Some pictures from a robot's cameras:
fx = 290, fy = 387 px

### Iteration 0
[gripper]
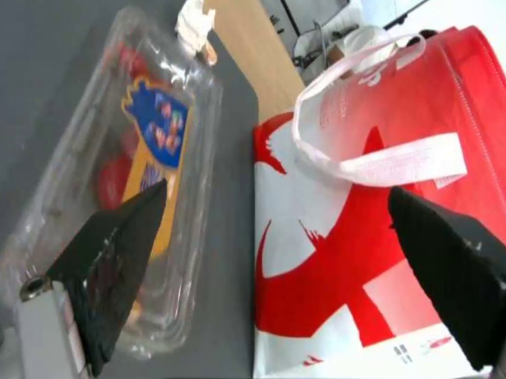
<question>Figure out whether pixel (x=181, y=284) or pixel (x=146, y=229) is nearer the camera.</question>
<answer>pixel (x=146, y=229)</answer>
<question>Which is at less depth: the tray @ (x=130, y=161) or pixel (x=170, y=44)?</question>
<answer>tray @ (x=130, y=161)</answer>
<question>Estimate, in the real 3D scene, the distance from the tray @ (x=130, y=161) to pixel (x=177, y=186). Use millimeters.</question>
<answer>54</answer>
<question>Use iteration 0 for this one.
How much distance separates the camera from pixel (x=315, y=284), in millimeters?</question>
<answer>282</answer>

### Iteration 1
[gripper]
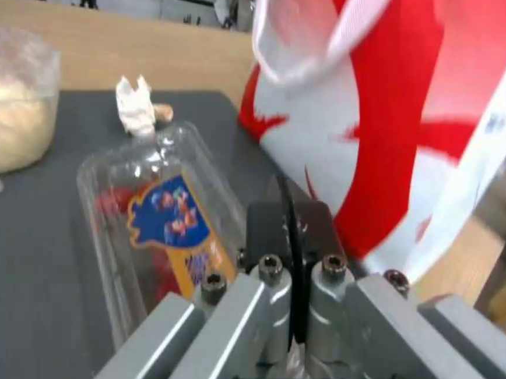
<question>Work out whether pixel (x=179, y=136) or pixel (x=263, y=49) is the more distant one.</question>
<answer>pixel (x=179, y=136)</answer>
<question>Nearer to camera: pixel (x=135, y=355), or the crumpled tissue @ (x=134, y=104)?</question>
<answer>pixel (x=135, y=355)</answer>
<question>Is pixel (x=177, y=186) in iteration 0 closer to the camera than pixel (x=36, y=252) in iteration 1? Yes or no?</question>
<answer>no</answer>
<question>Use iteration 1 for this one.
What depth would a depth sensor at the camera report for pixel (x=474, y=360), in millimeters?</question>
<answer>68</answer>

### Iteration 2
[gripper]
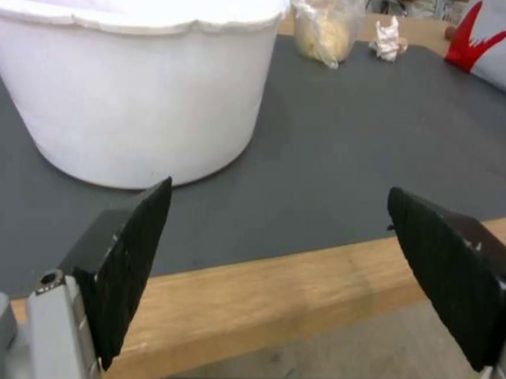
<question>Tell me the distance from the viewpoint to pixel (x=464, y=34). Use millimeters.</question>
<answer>510</answer>
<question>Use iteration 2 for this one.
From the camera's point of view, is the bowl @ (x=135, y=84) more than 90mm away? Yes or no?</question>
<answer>yes</answer>
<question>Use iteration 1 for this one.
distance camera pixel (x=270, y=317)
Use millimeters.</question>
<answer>90</answer>
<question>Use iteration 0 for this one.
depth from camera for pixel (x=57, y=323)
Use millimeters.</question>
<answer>63</answer>
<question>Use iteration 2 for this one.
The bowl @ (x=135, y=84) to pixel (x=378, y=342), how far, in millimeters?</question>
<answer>927</answer>
